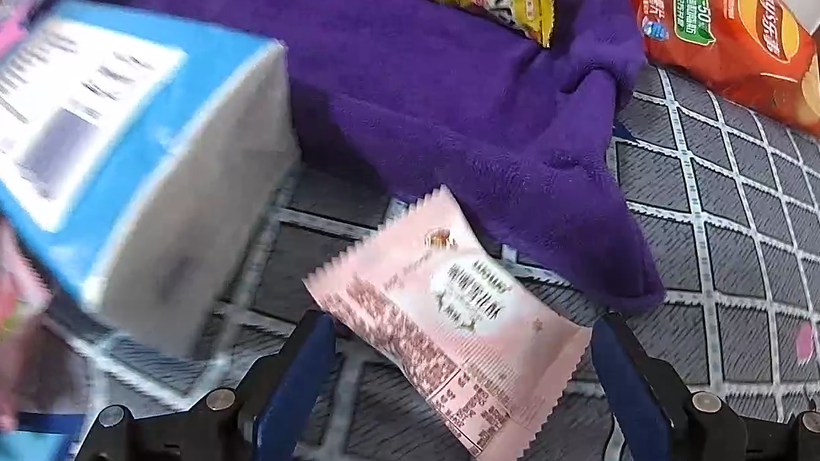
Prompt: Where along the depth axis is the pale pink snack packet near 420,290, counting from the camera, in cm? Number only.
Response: 11.8

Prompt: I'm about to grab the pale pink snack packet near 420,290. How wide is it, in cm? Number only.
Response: 4.2

